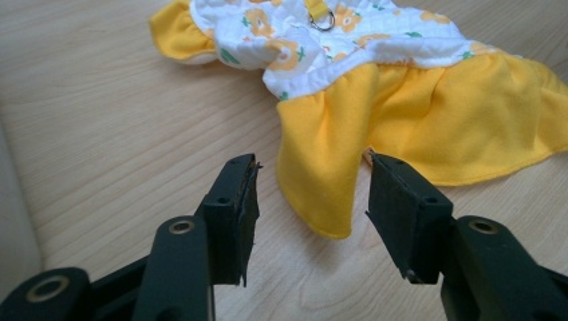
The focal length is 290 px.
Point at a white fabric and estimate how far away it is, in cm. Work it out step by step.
Location: (279, 46)
Edges: (217, 50), (492, 50)
Apparent span = 492 - 217 = 275 px
Real span ≈ 16.5 cm
Depth = focal length × real span / apparent span = 290 × 16.5 / 275 = 17.4 cm
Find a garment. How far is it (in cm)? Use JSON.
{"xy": [389, 86], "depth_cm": 16.5}
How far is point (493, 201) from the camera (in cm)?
16.6
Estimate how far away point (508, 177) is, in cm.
17.5
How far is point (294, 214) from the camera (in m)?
0.162
